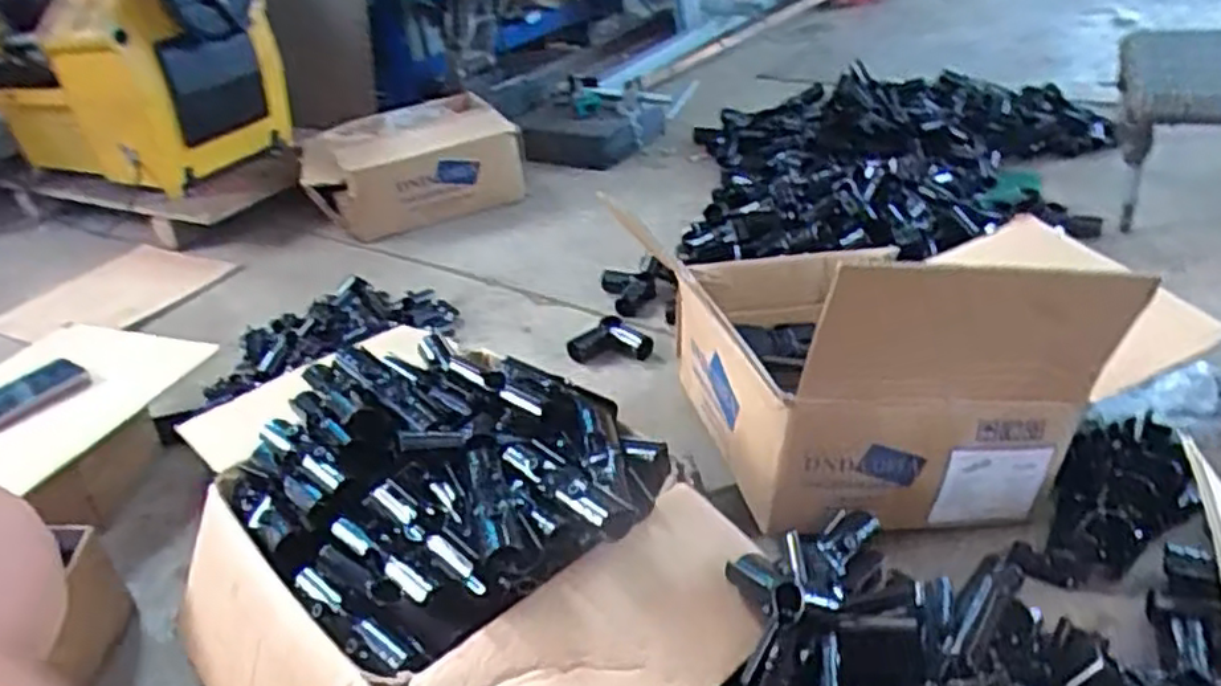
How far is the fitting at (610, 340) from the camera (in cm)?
113.1
